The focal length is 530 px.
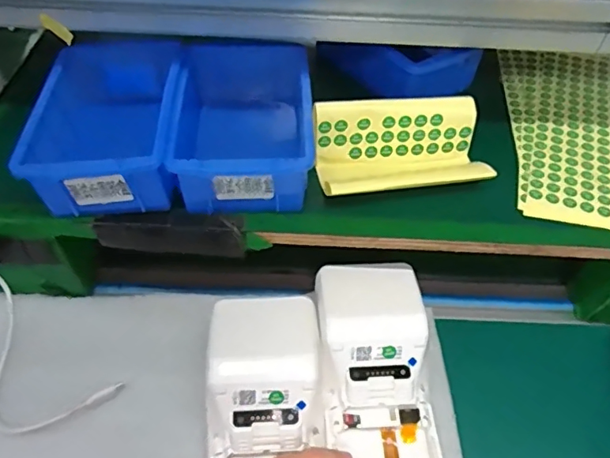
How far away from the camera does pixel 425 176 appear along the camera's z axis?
392 millimetres

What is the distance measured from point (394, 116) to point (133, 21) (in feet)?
0.714

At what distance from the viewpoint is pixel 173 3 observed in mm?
407

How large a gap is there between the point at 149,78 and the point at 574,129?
359mm

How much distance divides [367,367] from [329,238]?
9.6cm

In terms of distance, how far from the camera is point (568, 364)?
433 millimetres

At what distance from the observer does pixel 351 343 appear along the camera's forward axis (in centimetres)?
37.6

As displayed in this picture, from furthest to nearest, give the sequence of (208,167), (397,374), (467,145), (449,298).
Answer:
(449,298)
(467,145)
(397,374)
(208,167)

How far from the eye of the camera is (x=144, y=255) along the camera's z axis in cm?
48.0

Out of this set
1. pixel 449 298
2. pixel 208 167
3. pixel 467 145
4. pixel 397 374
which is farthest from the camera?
pixel 449 298

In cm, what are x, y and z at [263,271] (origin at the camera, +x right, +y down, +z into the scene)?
(-3.8, 3.9, 48.7)

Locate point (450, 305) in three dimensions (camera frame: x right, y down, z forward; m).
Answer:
(0.126, 0.066, 0.461)

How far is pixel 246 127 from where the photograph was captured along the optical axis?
17.56 inches

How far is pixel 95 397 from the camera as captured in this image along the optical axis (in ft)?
1.274

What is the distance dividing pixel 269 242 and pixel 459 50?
0.217m

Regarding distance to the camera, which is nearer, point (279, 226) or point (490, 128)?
point (279, 226)

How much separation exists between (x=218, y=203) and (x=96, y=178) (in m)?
0.082

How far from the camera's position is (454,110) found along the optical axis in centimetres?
39.9

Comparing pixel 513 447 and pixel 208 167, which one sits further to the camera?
pixel 513 447

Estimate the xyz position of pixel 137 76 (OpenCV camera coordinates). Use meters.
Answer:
(-0.139, -0.127, 0.443)

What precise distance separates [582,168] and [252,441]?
0.320 metres

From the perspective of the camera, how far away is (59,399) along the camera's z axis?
0.400 meters

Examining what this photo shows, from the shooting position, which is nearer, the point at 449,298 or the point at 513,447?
the point at 513,447
